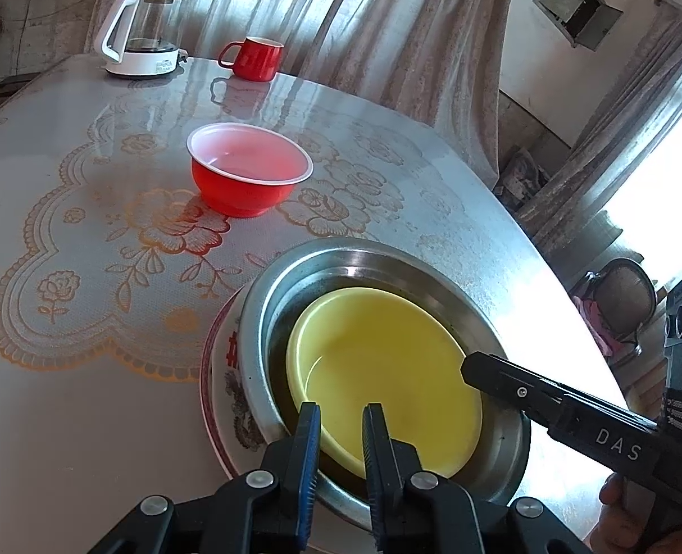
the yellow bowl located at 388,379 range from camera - 19.8 cm
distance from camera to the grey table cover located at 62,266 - 18.9 cm
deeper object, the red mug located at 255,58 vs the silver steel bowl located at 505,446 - The red mug
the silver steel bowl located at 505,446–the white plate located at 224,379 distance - 16.0 cm
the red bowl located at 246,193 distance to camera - 26.3 cm
